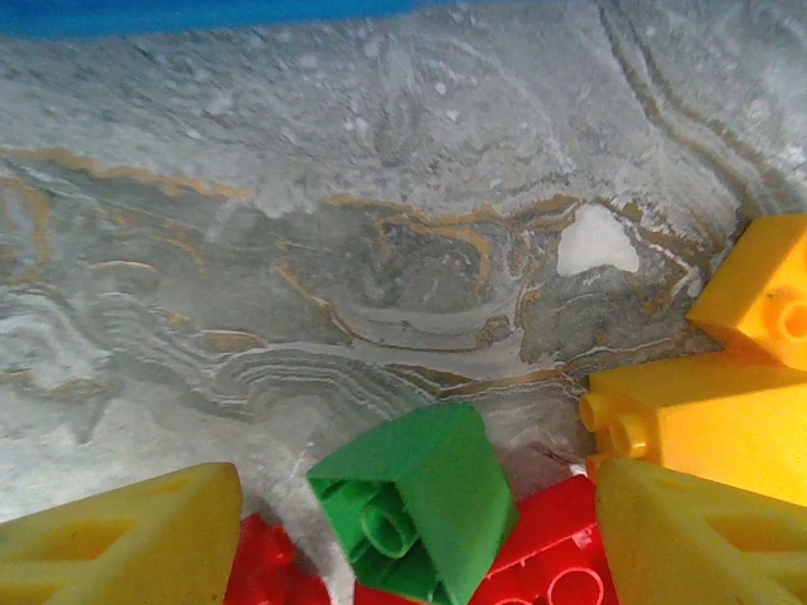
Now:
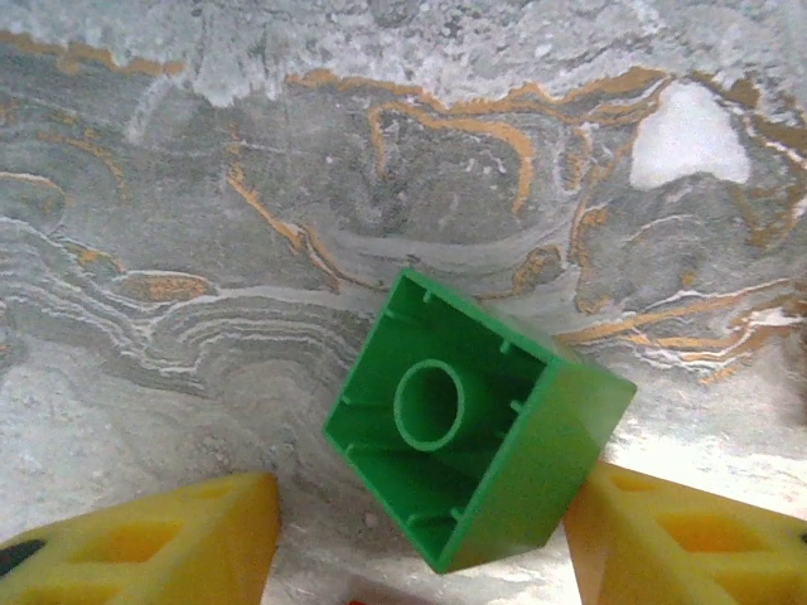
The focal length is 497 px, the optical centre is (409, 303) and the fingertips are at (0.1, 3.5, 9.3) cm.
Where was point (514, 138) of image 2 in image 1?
[476, 241]
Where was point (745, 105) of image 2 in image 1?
[634, 219]
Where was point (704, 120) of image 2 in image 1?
[606, 229]
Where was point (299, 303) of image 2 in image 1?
[323, 354]
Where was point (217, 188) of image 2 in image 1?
[268, 273]
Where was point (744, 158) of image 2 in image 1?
[635, 255]
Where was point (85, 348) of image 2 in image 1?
[166, 385]
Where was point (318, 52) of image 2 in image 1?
[342, 183]
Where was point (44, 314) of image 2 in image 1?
[138, 361]
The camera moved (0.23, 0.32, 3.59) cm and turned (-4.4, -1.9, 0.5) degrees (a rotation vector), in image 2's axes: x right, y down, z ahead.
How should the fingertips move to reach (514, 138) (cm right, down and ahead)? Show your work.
Same point in image 1: (476, 241)
Lens distortion: small
Without the rotation = (476, 241) rotated by (4.4, 1.9, -0.5) degrees = (493, 201)
Parallax in y = 201 - 138 = 63 px
Pixels from centre = 201 - 303 = -102 px
Depth = (focal length * move down - pixels from centre * move ahead) / parallax = (497 * 0.32 - (-102) * 3.59) / 63 = (159.04 - (-366.18)) / 63 = 525.22 / 63 = 8.3 cm
Right of the camera = (x - centre x) * depth / focal length = (514 - 409) * 8.3 / 497 = 1.8 cm
Down from the camera = (y - centre y) * depth / focal length = (138 - 303) * 8.3 / 497 = -2.8 cm
Offset = (right, down, depth) - fingertips = (1.8, -2.8, 8.3) - (0.1, 3.5, 9.3) = (1.7, -6.3, -1.0) cm
If I closed now, would that point be between the fingertips? no
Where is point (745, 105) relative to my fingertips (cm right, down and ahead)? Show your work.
Same point in image 1: (634, 219)
Lens distortion: small
Without the rotation = (634, 219) rotated by (4.4, 1.9, -0.5) degrees = (657, 175)
Parallax in x = 657 - 745 = -88 px
Pixels from centre = 657 - 409 = 248 px
Depth = (focal length * move right - pixels from centre * move ahead) / parallax = (497 * 0.23 - 248 * 3.59) / (-88) = (114.31 - 890.32) / (-88) = -776.01 / (-88) = 8.8 cm
Right of the camera: about 6.1 cm
Down from the camera: about -3.6 cm
Offset = (right, down, depth) - fingertips = (6.1, -3.6, 8.8) - (0.1, 3.5, 9.3) = (6.0, -7.1, -0.5) cm
If I closed now, would that point be between the fingertips? no
